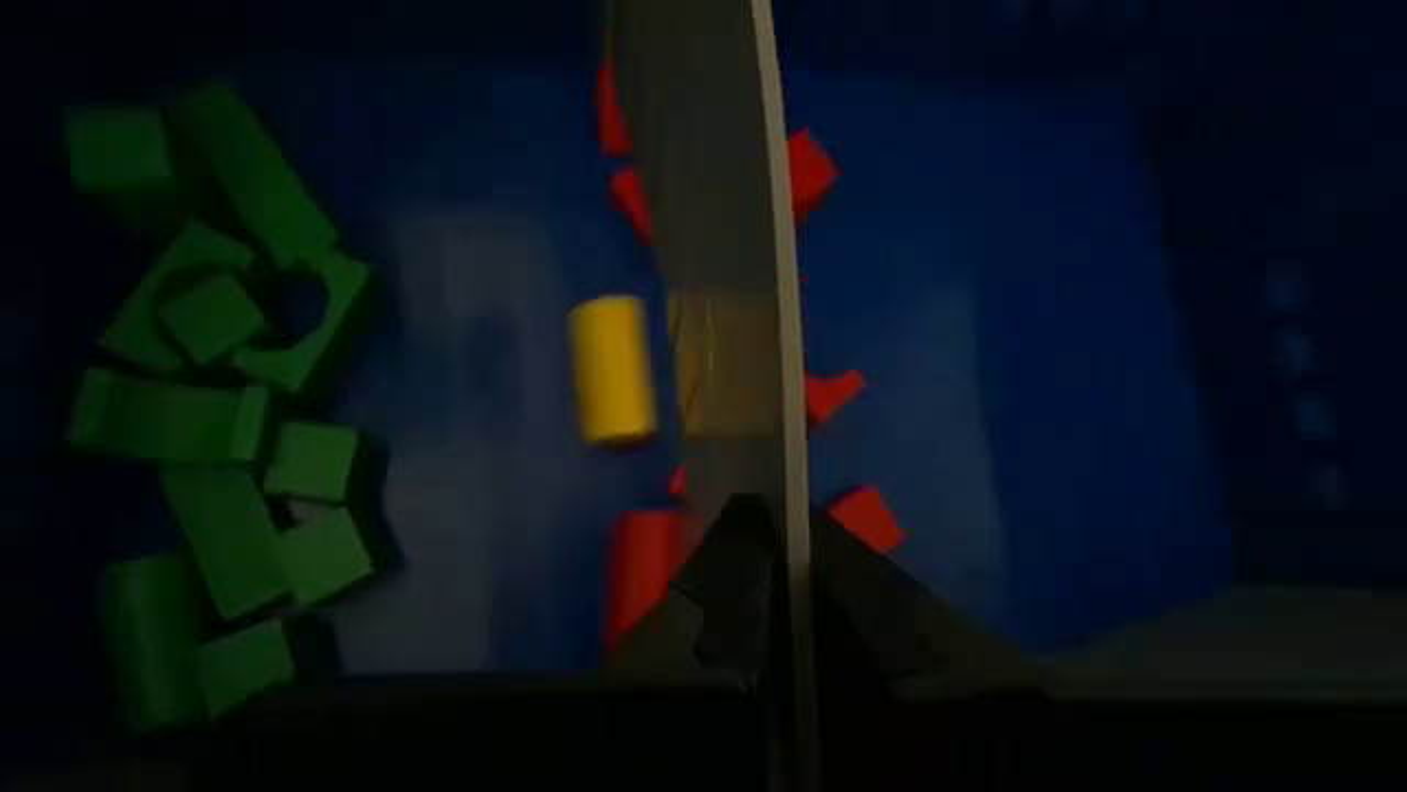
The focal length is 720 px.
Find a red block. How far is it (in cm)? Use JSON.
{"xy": [862, 498], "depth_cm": 31.5}
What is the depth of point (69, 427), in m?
0.256
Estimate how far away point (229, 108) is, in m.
0.297
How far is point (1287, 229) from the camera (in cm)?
31.8
